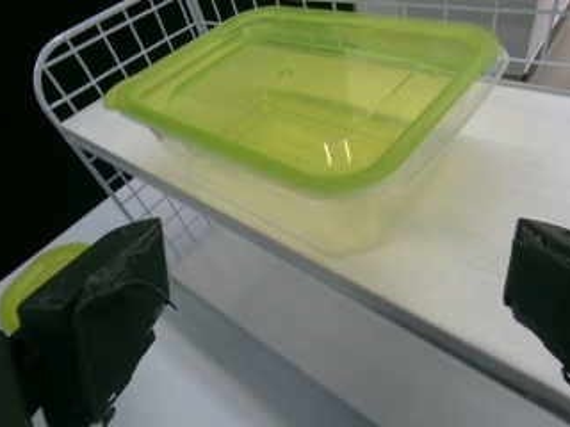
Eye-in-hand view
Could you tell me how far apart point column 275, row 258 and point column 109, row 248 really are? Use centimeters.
32.1 centimeters.
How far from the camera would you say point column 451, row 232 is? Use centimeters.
15.0 centimeters.
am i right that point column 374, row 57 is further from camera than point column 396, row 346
No.
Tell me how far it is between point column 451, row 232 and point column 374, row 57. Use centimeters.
9.6 centimeters.
